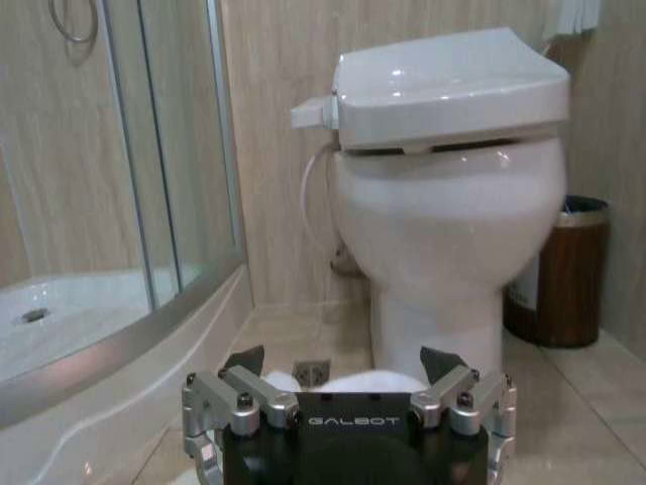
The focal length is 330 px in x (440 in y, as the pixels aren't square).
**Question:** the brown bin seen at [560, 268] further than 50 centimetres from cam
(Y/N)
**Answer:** Y

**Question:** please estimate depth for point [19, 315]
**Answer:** roughly 110.1 centimetres

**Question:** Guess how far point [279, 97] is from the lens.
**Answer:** roughly 111.7 centimetres

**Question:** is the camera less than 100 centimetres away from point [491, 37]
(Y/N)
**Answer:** Y

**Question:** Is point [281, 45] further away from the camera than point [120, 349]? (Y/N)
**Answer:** Y

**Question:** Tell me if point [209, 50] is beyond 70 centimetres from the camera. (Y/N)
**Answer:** Y

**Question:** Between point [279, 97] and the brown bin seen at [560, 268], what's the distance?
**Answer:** roughly 91.5 centimetres

